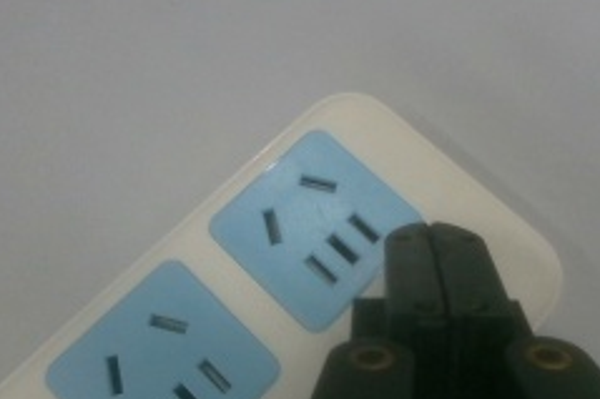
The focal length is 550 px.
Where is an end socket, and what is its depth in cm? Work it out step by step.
Pixel: (315, 227)
Edges: (260, 283), (366, 169)
Span in pixels = √((366 - 260)² + (283 - 169)²) = 156 px
Real span ≈ 3.4 cm
Depth = focal length × real span / span in pixels = 550 × 3.4 / 156 = 12.0 cm
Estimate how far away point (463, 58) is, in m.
0.166
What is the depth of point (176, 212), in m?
0.149
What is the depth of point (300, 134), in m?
0.124
